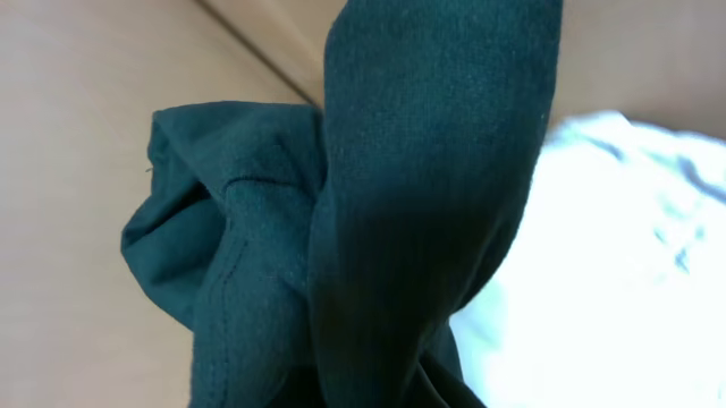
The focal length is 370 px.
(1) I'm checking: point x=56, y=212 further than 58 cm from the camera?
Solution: no
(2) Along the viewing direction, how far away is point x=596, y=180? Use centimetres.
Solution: 24.5 cm
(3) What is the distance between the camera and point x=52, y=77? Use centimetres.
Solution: 25.1 cm
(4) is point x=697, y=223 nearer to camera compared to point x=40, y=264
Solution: yes
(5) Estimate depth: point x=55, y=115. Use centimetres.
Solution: 25.3 cm
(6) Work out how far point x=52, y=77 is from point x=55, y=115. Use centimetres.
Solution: 2.5 cm
